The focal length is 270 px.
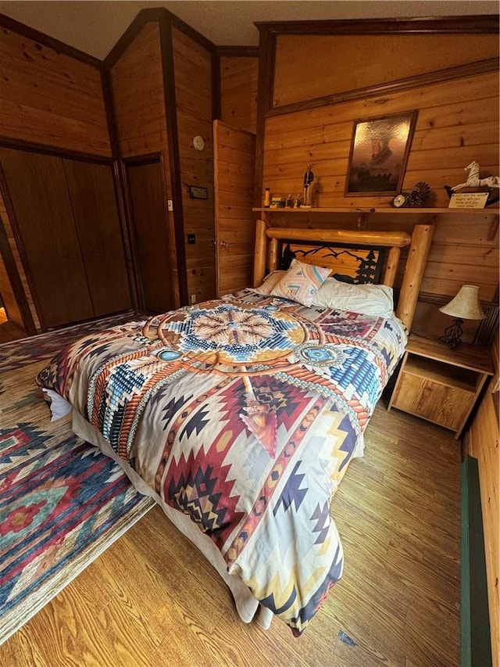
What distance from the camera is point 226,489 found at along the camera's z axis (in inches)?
35.4

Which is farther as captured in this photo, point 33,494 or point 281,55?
point 281,55

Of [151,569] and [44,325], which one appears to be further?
[44,325]

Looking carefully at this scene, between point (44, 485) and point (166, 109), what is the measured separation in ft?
11.5

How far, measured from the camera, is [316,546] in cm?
84

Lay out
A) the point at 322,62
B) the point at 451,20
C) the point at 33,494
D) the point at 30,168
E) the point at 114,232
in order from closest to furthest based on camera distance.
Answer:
the point at 33,494 < the point at 451,20 < the point at 322,62 < the point at 30,168 < the point at 114,232

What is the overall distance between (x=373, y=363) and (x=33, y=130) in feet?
13.1

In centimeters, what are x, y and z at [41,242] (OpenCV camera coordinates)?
(-238, -104, 313)

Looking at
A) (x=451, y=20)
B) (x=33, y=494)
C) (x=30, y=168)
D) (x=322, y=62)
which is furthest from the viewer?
(x=30, y=168)

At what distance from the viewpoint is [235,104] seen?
10.8ft

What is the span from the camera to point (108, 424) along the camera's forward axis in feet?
4.24

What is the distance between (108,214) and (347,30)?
312 cm

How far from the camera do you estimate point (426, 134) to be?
203cm

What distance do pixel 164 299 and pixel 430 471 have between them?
11.3 feet

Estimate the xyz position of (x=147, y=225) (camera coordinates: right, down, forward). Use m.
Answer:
(-1.35, -1.42, 3.60)

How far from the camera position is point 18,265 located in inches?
119

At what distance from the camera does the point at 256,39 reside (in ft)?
9.37

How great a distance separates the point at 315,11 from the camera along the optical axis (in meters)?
2.16

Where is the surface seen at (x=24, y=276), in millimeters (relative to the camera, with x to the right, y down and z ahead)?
(-2544, -644, 3086)

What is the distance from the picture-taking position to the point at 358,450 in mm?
1232

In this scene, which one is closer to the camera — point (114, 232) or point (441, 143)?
point (441, 143)

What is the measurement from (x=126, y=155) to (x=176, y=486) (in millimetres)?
3965

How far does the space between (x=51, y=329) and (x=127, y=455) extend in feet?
9.63
